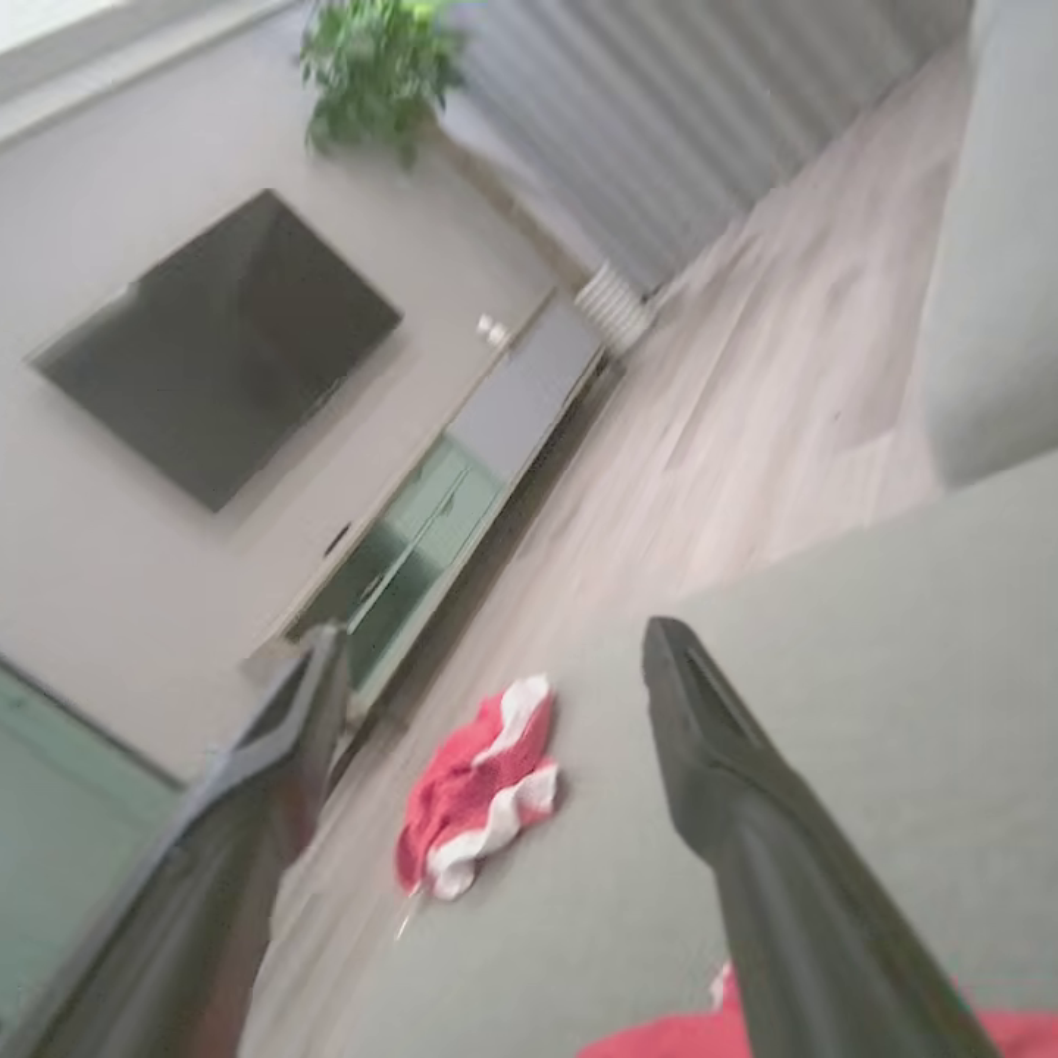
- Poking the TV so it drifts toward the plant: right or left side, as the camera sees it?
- Left.
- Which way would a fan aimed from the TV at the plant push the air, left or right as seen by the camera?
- Right.
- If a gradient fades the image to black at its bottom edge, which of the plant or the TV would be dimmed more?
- The TV.
